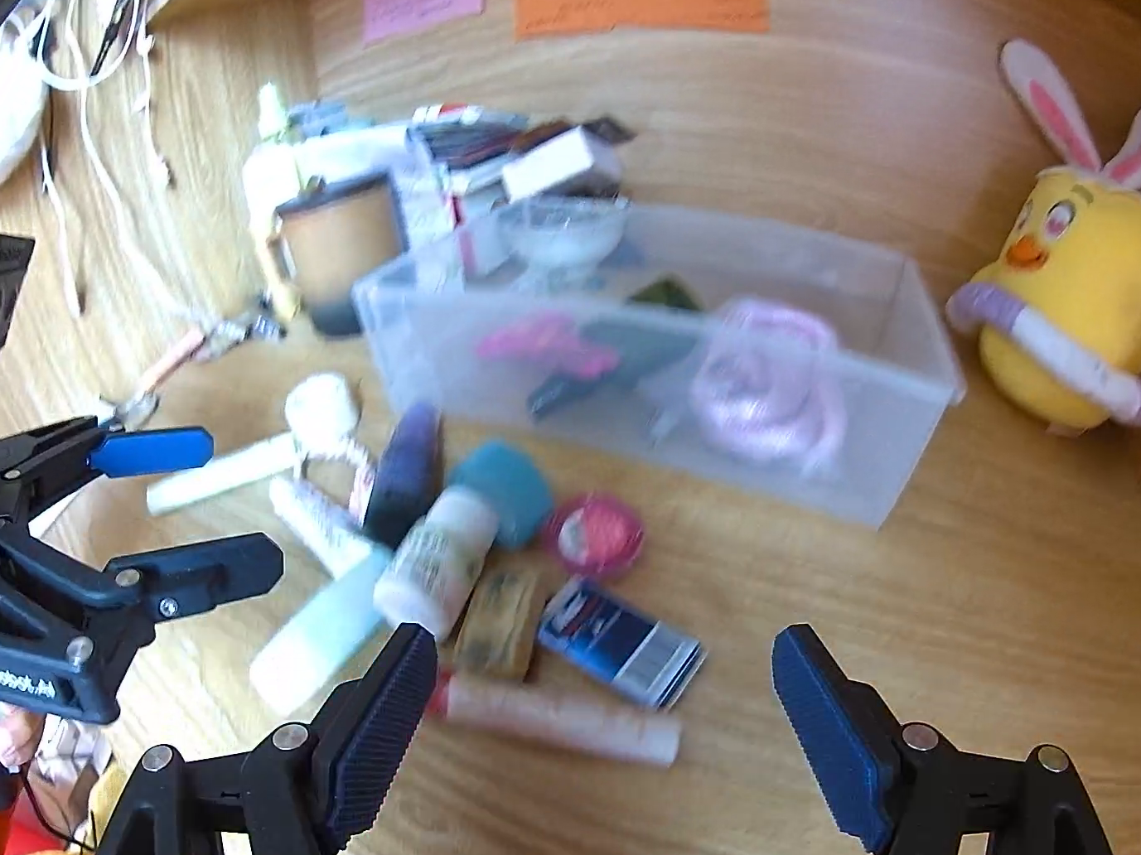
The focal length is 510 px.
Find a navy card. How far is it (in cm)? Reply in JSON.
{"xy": [625, 644], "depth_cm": 15.7}
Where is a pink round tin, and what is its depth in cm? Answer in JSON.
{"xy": [596, 532], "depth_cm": 18.4}
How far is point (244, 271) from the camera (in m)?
0.394
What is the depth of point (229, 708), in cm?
14.3
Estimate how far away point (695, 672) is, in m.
0.156
